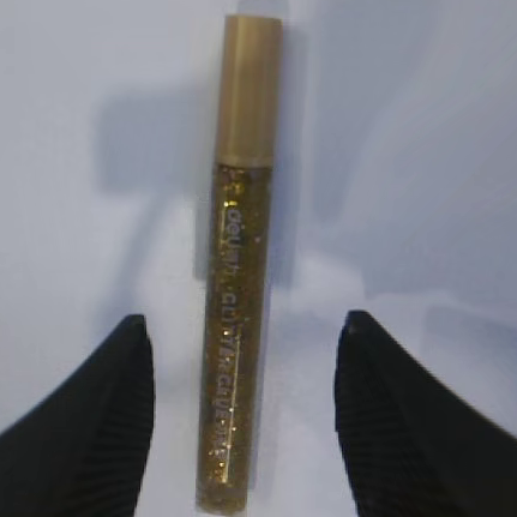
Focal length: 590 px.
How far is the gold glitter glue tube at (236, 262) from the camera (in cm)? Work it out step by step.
Actual span ~ 1.4 cm
Edge pixels: (208, 261), (267, 265)
Apparent span = sqrt((267 - 208)**2 + (265 - 261)**2) = 59 px
Distance = focal length * actual span / apparent span = 590 * 1.4 / 59 = 14.0 cm
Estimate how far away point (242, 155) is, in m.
0.130
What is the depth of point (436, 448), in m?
0.073
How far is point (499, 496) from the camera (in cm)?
6.2
